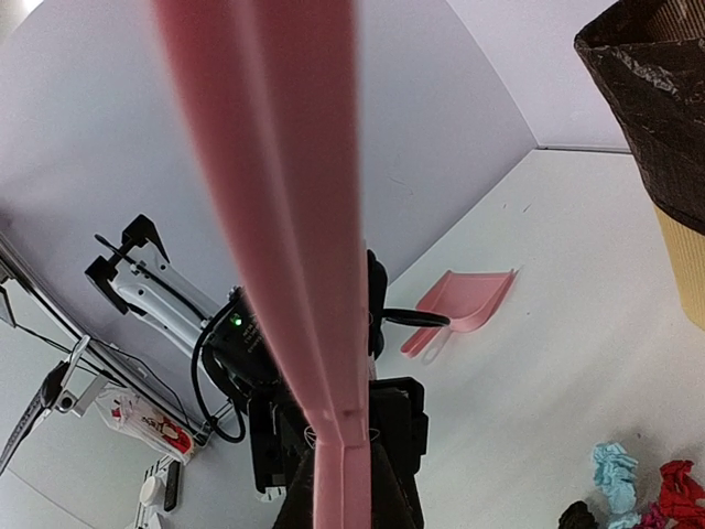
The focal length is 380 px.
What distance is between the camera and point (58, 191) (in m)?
0.58

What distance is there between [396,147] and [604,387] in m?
0.58

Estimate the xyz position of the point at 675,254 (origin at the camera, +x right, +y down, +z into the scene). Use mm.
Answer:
(296, -10, 249)

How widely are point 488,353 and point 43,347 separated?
3.205 feet

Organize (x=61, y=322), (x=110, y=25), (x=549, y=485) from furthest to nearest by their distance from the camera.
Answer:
(x=61, y=322) → (x=110, y=25) → (x=549, y=485)

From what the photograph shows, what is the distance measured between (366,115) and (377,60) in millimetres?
119

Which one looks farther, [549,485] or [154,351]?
[154,351]

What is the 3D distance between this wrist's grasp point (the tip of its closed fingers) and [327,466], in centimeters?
2.4

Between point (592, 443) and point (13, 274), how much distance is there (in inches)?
38.14

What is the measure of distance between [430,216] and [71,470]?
5.059 feet

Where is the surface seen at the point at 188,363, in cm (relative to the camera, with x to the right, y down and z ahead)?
(-33.3, 21.0, 74.7)

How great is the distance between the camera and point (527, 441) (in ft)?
1.11

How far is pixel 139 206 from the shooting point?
25.07 inches

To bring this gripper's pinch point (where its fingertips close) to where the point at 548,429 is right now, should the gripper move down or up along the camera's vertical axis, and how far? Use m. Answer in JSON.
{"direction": "down", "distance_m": 0.119}

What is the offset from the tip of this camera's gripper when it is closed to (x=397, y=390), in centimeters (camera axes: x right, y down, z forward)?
(2.9, 1.6, 10.2)

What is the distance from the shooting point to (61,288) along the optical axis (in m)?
0.63

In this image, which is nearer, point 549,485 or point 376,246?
point 549,485

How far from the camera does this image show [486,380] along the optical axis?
440mm

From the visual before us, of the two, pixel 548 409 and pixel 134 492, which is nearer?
pixel 548 409

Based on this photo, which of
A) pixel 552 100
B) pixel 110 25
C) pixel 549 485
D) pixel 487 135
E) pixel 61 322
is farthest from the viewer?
pixel 487 135

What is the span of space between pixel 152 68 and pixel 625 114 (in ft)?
2.33

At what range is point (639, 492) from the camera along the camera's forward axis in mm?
215

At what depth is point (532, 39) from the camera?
0.58 metres

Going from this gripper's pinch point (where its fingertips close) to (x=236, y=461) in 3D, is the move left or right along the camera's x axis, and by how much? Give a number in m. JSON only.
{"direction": "left", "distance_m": 0.207}

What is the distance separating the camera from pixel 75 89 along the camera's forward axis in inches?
21.13

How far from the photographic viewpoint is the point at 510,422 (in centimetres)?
37.0

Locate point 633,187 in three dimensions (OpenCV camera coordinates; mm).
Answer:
(458, -122, 472)
